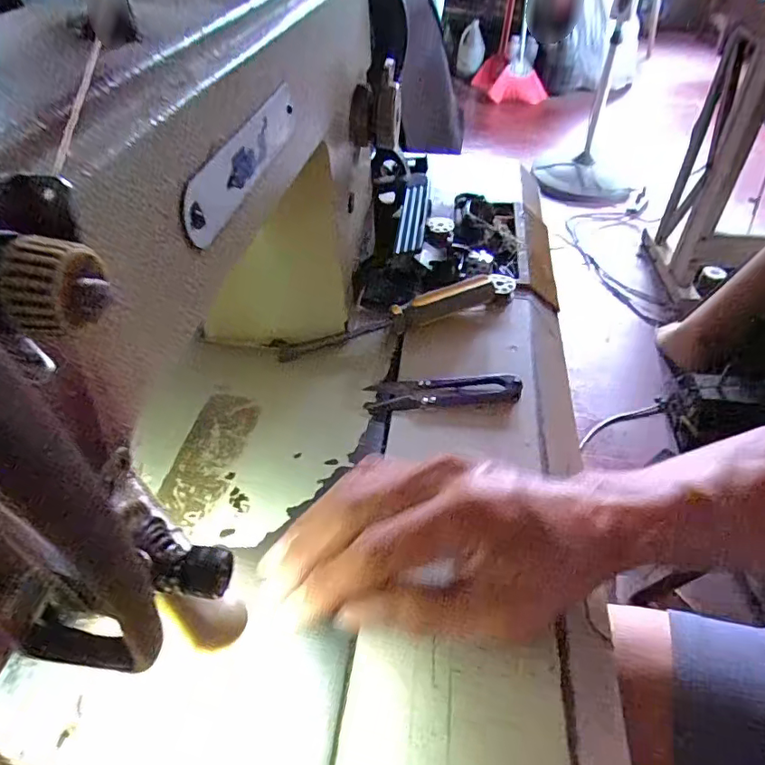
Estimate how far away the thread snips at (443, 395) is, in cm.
35.3
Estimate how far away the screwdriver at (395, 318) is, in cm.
39.4
